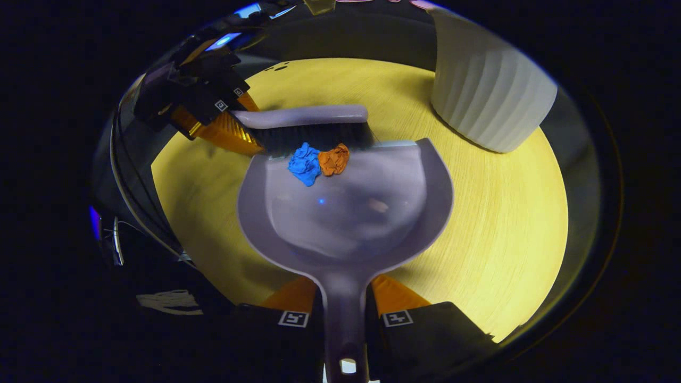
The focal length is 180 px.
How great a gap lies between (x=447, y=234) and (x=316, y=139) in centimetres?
16.9

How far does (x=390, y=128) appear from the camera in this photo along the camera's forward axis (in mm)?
197

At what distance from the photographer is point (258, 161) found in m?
0.176

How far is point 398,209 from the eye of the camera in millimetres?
150

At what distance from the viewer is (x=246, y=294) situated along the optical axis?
135 millimetres

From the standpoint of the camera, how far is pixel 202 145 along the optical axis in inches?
10.36

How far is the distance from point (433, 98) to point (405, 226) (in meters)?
0.222

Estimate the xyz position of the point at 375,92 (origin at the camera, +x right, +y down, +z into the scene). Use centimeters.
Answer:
(6.0, -20.6, 24.3)

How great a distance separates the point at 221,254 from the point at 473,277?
0.275 meters

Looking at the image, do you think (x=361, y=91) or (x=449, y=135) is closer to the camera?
(x=449, y=135)

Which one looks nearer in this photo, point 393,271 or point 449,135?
point 393,271

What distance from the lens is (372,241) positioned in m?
0.142

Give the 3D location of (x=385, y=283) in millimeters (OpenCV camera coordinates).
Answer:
(31, 70, 102)

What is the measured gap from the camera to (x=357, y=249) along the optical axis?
14.0cm

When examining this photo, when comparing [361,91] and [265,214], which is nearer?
[265,214]

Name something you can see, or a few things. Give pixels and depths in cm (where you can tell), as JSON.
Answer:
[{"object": "white ribbed garbage bin", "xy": [487, 98]}, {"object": "orange scrap", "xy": [334, 158], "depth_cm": 16.7}, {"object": "crumpled blue scrap", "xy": [304, 163], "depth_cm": 16.5}, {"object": "lilac dustpan", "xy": [346, 213], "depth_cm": 15.6}, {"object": "yellow desktop", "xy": [505, 213]}]

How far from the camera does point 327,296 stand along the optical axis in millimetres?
91

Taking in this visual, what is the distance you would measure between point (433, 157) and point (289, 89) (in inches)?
13.51
